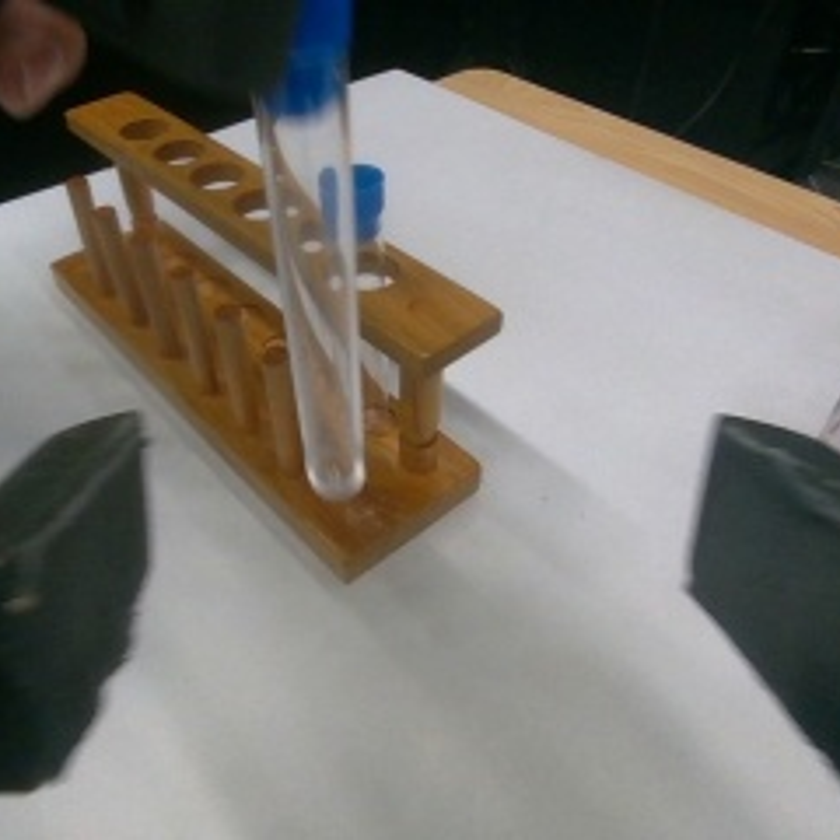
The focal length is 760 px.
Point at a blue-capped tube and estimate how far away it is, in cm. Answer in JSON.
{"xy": [299, 110], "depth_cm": 11.2}
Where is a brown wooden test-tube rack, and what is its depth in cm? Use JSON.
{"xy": [183, 316], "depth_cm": 29.2}
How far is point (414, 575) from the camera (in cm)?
27.0
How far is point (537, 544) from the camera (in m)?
0.278
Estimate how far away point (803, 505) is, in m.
0.075
